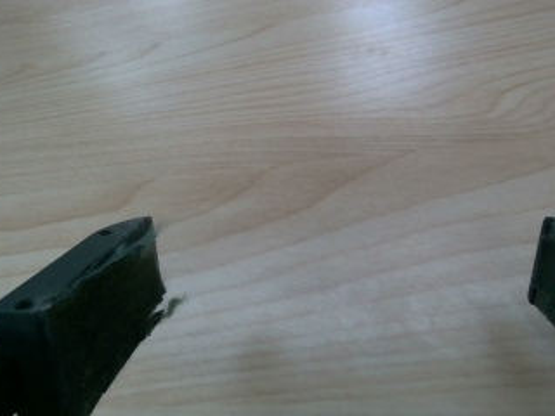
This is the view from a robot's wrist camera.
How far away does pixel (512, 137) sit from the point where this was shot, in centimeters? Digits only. 13.4
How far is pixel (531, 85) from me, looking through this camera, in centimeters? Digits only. 14.4
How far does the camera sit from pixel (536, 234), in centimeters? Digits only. 11.4
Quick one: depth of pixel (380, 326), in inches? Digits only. 4.4
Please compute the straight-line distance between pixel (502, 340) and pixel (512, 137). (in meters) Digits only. 0.076
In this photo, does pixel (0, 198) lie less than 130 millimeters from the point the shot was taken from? No.
